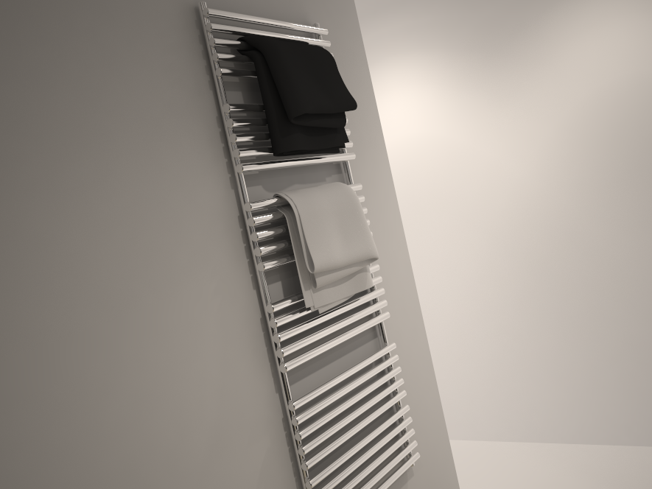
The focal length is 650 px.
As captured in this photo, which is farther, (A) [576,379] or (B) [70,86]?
(A) [576,379]

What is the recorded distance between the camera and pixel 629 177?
9.40 feet

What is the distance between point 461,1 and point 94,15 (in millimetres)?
2337

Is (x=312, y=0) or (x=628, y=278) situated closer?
(x=312, y=0)

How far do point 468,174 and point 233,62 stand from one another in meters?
2.03

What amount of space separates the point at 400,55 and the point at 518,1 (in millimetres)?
668

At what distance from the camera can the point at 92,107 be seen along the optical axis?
1.23m

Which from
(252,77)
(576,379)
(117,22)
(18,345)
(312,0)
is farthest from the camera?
(576,379)

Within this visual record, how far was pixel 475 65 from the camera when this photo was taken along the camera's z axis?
318cm

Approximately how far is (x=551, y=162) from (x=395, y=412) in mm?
1720

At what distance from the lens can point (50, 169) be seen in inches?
45.1

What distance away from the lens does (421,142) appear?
342cm

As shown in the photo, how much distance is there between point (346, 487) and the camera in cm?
161

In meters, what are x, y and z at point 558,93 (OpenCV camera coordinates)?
(1.08, -0.70, 2.98)

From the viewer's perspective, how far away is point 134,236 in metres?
1.27

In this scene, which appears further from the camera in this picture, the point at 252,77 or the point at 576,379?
the point at 576,379

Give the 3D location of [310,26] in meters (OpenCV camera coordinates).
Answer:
(-0.04, -0.60, 1.76)

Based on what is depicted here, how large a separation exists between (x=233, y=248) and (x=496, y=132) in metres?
2.08

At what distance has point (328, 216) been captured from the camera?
1621 millimetres

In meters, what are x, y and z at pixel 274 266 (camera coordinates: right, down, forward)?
(-0.12, 0.05, 1.51)

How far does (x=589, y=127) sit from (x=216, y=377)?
2.25 metres

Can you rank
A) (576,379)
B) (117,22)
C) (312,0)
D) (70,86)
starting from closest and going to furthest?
1. (70,86)
2. (117,22)
3. (312,0)
4. (576,379)

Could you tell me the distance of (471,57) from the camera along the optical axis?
3.19 meters
